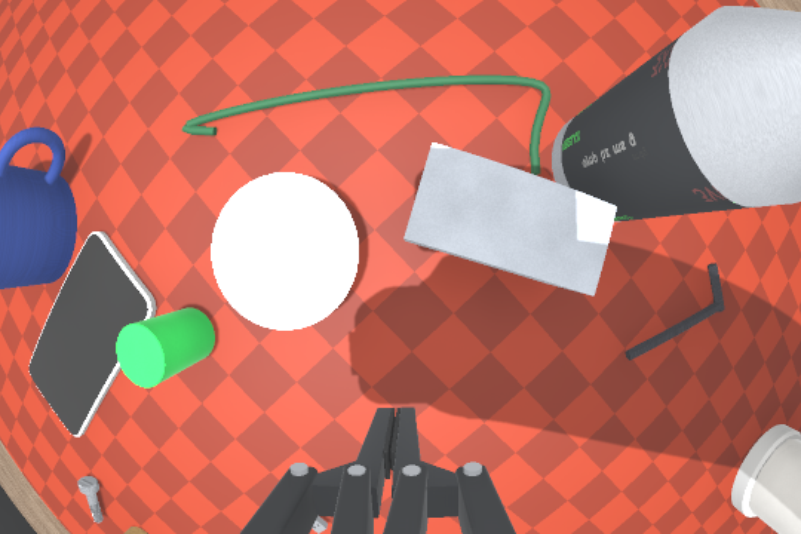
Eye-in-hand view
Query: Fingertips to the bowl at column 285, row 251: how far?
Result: 11.2 cm
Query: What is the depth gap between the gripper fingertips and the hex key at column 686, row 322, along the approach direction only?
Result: 7.1 cm
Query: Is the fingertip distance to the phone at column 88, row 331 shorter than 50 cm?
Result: yes
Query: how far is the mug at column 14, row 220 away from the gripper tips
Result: 24.7 cm
